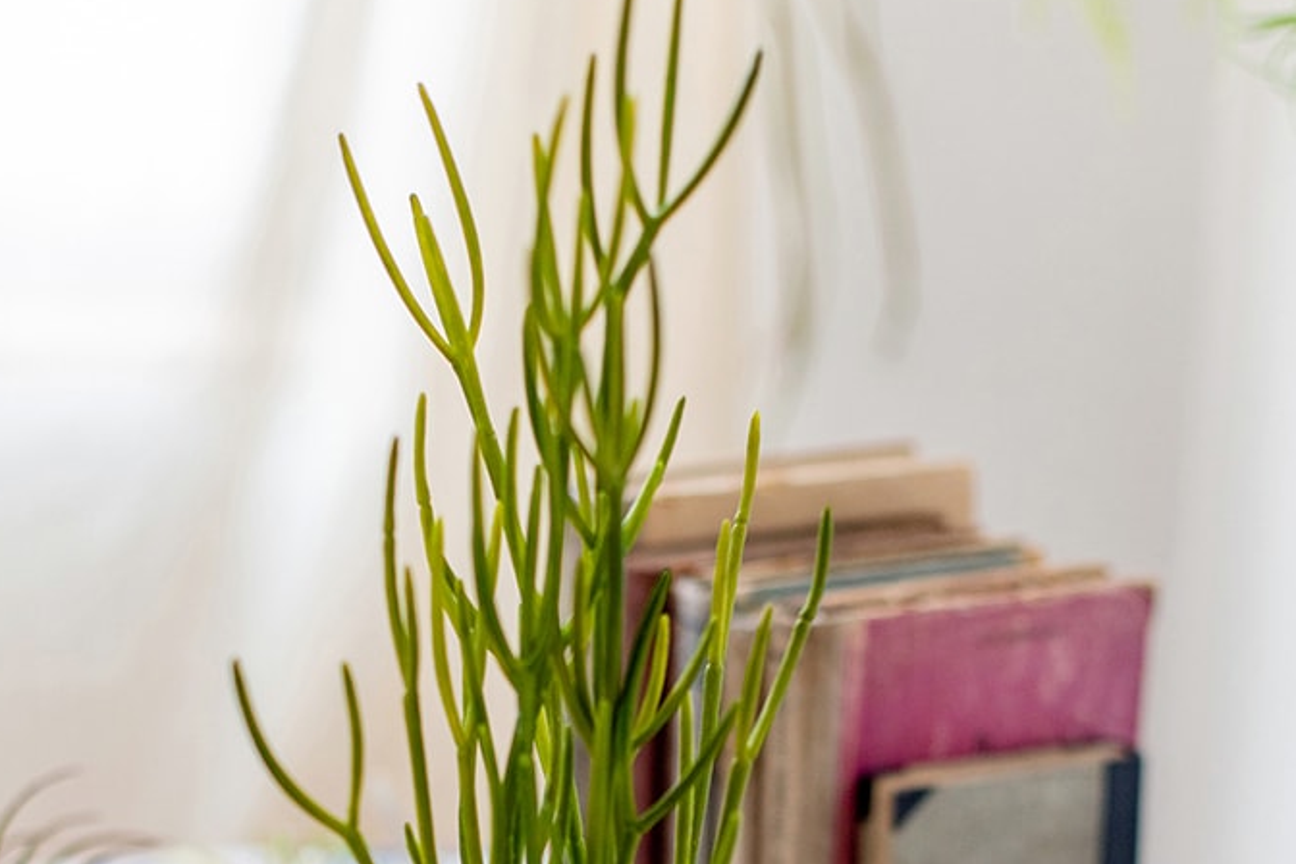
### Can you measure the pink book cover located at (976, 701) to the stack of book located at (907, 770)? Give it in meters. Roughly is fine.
roughly 0.04 m

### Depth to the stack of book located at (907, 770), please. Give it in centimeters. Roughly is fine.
The camera is 113 cm from the stack of book located at (907, 770).

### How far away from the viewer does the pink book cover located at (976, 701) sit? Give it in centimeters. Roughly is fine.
Estimated at 114 cm.

